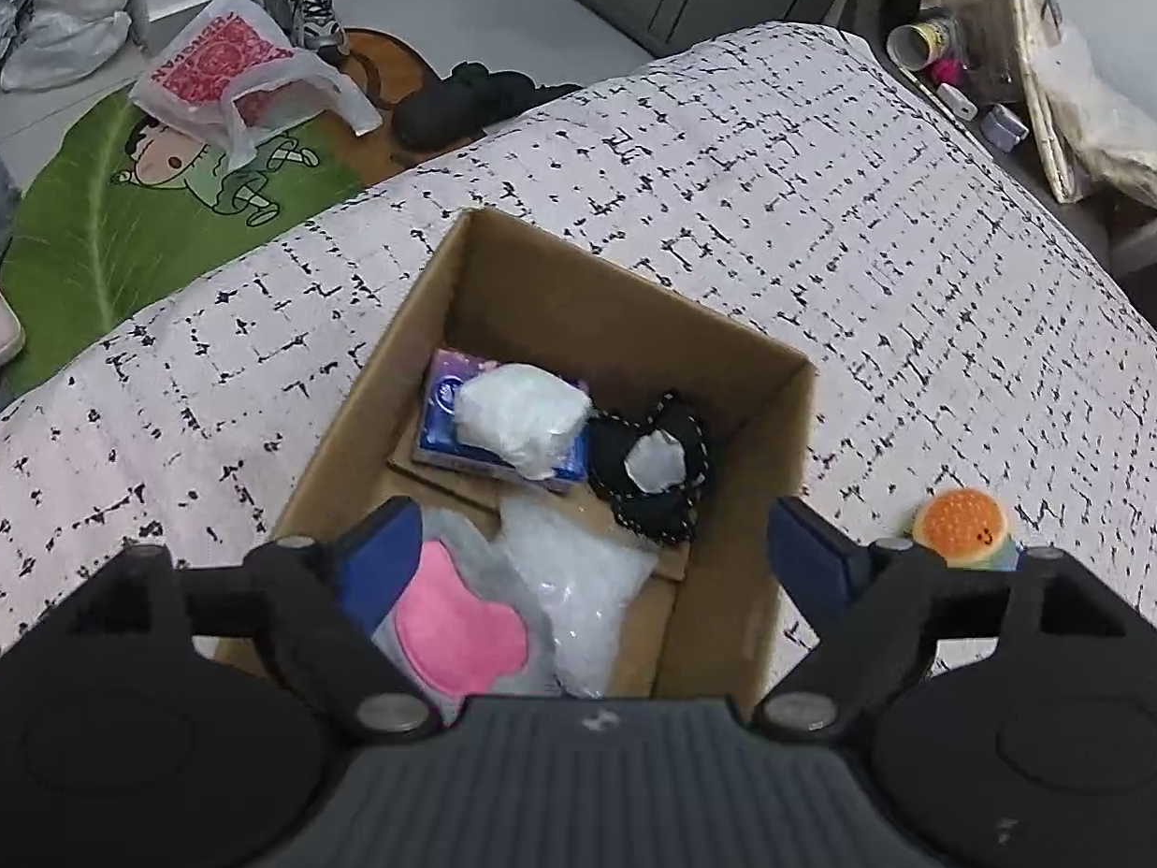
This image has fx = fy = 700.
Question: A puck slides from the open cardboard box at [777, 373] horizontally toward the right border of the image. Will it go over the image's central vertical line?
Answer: No.

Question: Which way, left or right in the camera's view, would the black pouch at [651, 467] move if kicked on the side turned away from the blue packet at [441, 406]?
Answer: Left.

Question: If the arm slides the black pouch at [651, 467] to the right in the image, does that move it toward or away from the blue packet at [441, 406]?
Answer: Away from.

